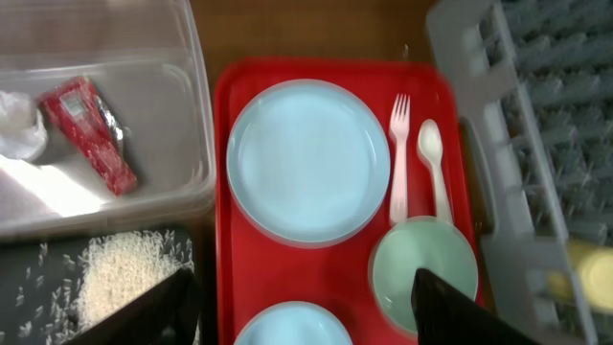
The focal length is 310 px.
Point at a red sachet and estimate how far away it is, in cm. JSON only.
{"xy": [91, 134], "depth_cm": 32.1}
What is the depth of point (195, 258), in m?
0.33
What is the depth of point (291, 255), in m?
0.35
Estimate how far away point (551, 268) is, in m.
0.31
